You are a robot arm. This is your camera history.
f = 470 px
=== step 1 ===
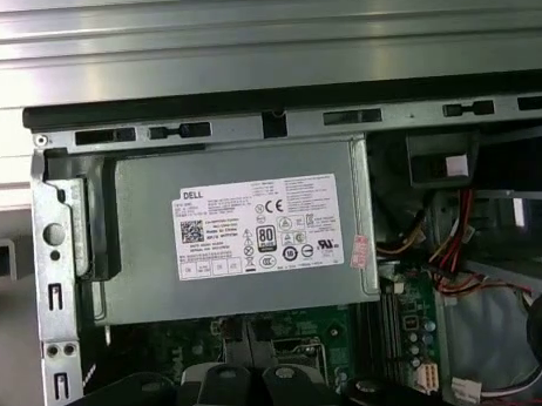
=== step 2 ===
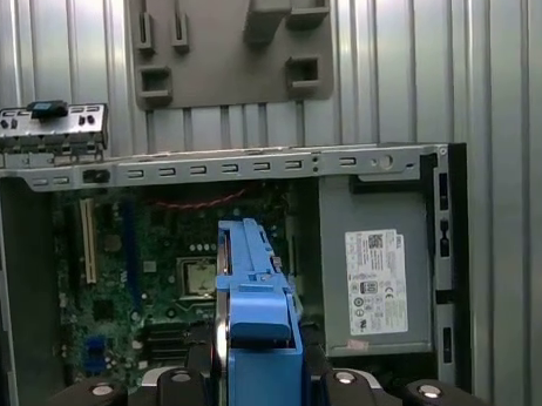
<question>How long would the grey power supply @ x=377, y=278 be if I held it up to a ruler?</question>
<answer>11.9 cm.</answer>
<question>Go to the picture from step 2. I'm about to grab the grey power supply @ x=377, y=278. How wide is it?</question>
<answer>7.7 cm.</answer>
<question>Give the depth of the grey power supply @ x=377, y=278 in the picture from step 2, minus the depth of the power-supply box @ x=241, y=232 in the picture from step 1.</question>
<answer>12.4 cm.</answer>
